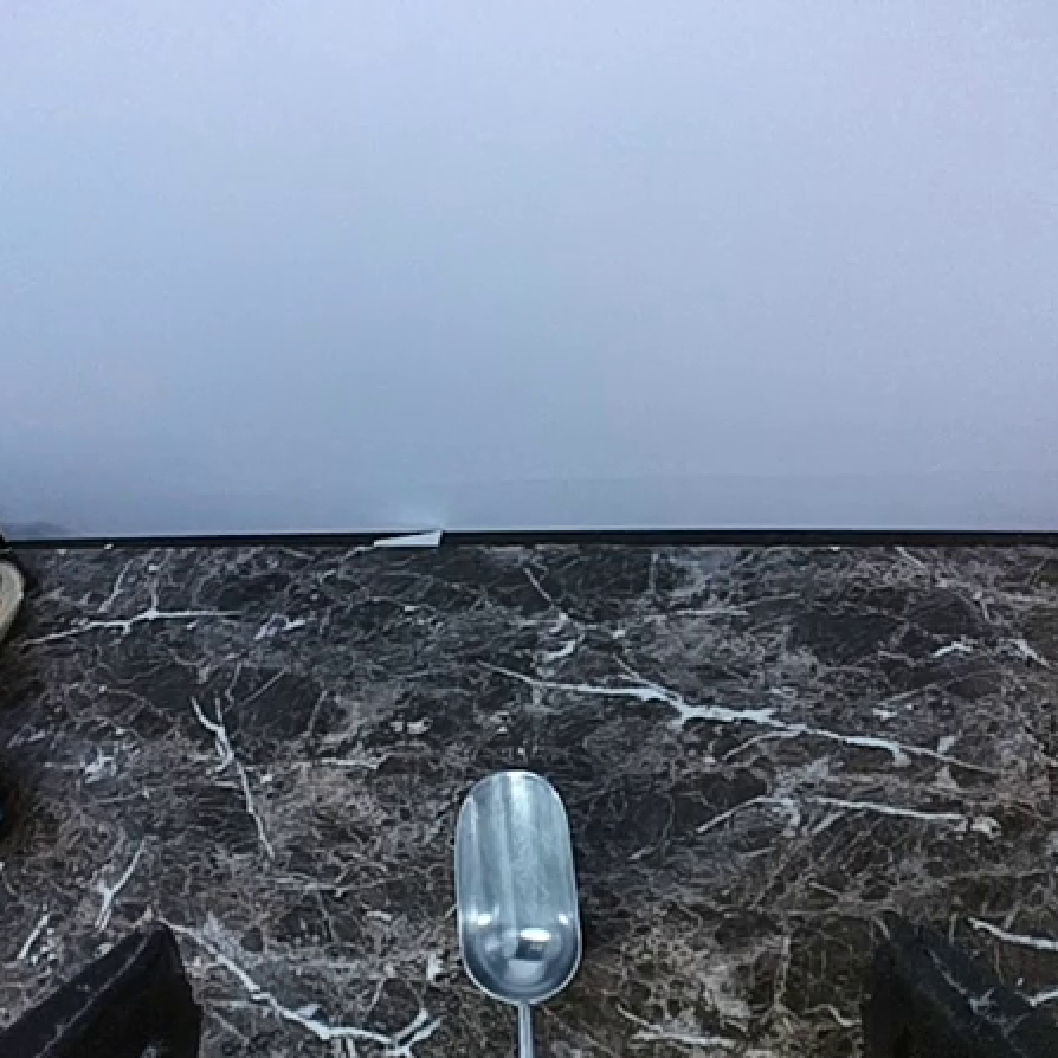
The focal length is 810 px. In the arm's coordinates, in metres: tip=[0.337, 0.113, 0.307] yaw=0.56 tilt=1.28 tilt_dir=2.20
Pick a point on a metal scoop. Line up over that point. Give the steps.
Metal scoop: at (517, 888)
Where the gripper would land: below the picture
Error right in the picture ≈ -0.062 m
Error up in the picture ≈ 0.137 m
Picture right, in the arm's axes = (cos(yaw), sin(yaw)) = (cos(0.56), sin(0.56)) = (0.847, 0.531)
Picture up, in the arm's axes = (-sin(yaw), cos(yaw)) = (-0.531, 0.847)
Move = error right × picture right + error up × picture up = -0.062 × (0.847, 0.531) + 0.137 × (-0.531, 0.847) = (-0.125, 0.083) m
Target = tip + move = (0.337, 0.113) + (-0.125, 0.083) = (0.212, 0.196) m
Length of the move = √((-0.125)² + 0.083²) = 0.150 m
Lined up to begin with (within 0.02 m)? 0.150 ≥ 0.02, so no
